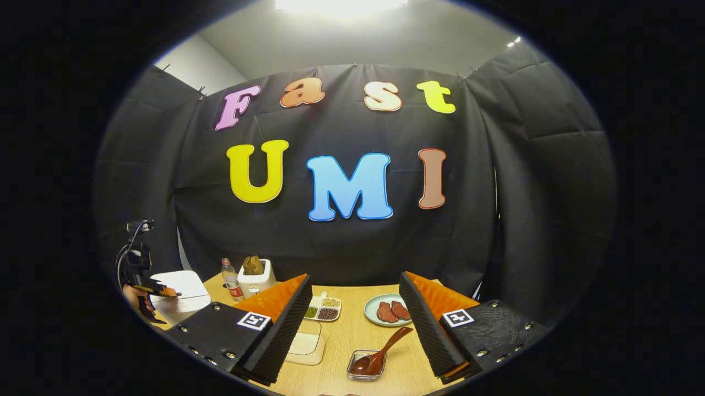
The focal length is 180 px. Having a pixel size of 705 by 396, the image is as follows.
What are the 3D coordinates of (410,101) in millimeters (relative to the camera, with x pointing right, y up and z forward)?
(293, 588, 743)

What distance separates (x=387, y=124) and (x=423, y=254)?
2.313ft

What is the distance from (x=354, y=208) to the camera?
73.4cm

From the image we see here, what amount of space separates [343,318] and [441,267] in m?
0.55

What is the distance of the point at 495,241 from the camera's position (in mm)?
651

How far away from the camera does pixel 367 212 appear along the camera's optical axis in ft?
2.39

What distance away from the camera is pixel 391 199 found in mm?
731

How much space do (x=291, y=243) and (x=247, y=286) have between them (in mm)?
308

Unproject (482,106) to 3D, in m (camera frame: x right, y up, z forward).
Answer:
(0.756, 0.634, 0.675)

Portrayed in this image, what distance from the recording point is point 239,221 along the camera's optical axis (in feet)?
2.31

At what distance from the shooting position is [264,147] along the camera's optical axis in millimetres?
718

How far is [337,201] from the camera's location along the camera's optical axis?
2.385 feet

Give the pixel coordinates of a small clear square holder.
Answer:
(365,377)

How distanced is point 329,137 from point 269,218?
48.6 centimetres

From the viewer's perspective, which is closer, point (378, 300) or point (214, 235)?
point (378, 300)

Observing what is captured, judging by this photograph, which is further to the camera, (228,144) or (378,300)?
(228,144)

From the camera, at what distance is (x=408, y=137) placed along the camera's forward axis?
29.03 inches
